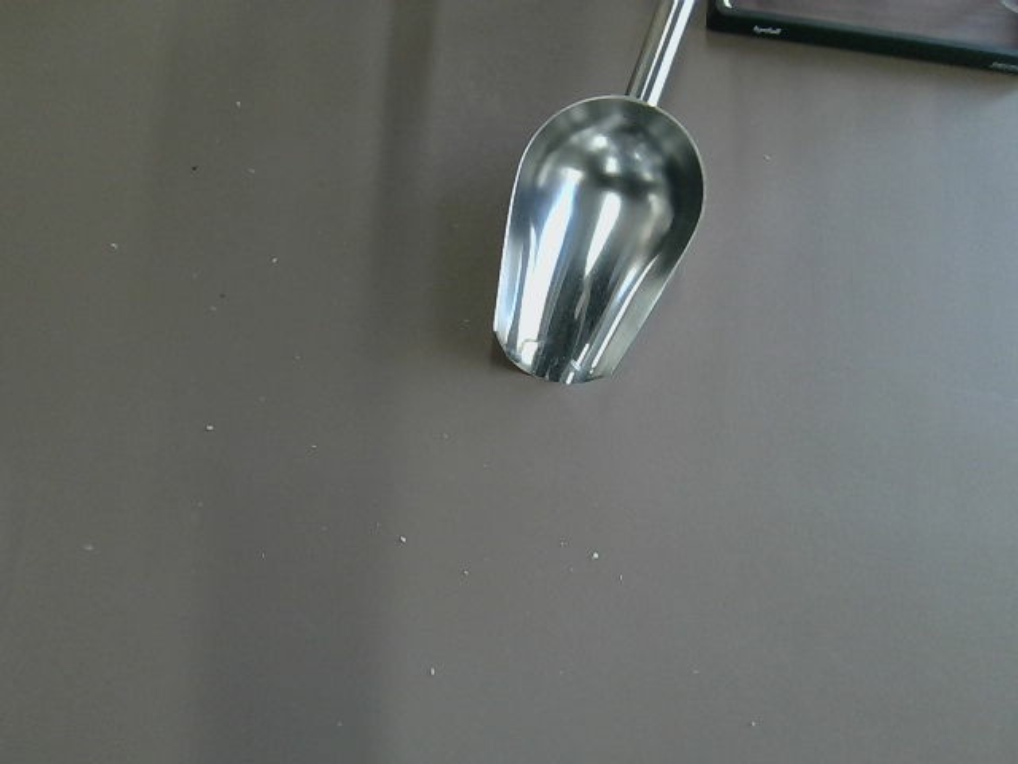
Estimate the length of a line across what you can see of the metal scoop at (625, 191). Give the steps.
Real span ≈ 9.6 cm
Endpoints: (517, 170), (701, 207)
Span in the image = √((701 − 517)² + (207 − 170)²) = 188 px
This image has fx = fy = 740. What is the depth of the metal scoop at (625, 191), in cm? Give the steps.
Distance from the camera = focal length × real span ÷ span in the image = 740 × 9.6 ÷ 188 = 37.8 cm
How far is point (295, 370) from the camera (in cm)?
39.6
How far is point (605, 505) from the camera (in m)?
0.40
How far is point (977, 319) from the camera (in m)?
0.42
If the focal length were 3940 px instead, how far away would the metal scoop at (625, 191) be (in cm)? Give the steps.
Distance from the camera = focal length × real span ÷ span in the image = 3940 × 9.6 ÷ 188 = 201.2 cm
